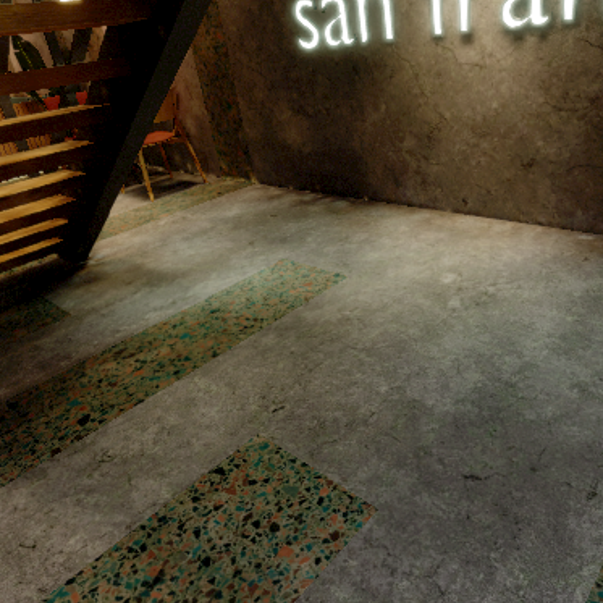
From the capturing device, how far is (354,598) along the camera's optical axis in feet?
3.88

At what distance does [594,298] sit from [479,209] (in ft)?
3.68

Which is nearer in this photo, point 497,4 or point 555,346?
point 555,346

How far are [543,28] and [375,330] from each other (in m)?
1.67

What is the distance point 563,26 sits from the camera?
88.3 inches

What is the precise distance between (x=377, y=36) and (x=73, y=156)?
186 cm

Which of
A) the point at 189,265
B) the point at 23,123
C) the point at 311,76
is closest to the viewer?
the point at 23,123

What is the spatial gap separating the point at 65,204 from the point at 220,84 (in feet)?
6.67

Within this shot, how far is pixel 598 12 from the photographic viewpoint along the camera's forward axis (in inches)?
83.3

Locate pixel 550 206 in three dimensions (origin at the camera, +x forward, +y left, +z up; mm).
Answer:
(2674, -1366, 525)

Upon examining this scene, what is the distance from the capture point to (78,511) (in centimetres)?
158

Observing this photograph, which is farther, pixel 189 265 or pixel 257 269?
pixel 189 265

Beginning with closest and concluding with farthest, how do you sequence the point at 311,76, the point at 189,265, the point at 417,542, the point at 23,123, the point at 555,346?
the point at 417,542 → the point at 555,346 → the point at 23,123 → the point at 189,265 → the point at 311,76

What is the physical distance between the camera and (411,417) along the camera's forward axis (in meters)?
1.64

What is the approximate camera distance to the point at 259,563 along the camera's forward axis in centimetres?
131

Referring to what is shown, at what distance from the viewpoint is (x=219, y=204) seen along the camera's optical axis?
414cm

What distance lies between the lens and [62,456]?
181 centimetres

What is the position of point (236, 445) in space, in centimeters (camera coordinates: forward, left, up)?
(169, 19, -45)

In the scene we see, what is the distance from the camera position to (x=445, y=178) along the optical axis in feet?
10.2

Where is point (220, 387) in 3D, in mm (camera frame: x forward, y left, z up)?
(1982, 288, -311)

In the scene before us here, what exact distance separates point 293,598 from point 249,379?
2.90ft

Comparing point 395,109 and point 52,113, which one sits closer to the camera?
point 52,113

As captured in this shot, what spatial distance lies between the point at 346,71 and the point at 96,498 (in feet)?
9.23
